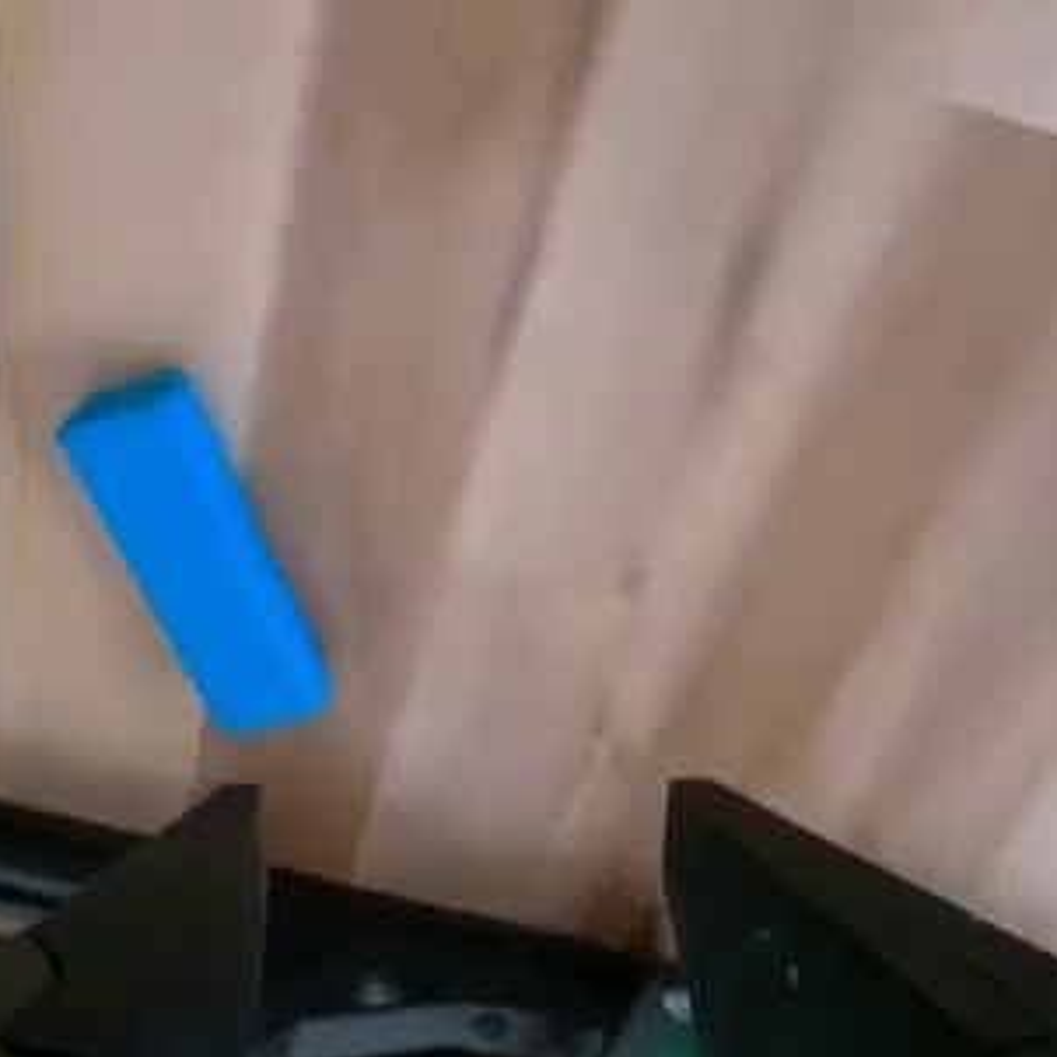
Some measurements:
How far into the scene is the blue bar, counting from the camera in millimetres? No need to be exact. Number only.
225
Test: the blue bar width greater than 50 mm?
Nope
